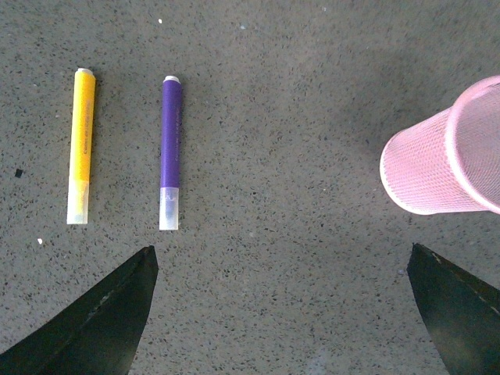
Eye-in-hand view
Question: Which is horizontally closer to the right edge of the image, the purple pen at (173, 89) or the yellow pen at (83, 77)? Return JSON.
Answer: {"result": "the purple pen"}

Question: From the camera's view, which of the two is not the leftmost: the yellow pen at (83, 77) or the purple pen at (173, 89)? Return JSON.
Answer: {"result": "the purple pen"}

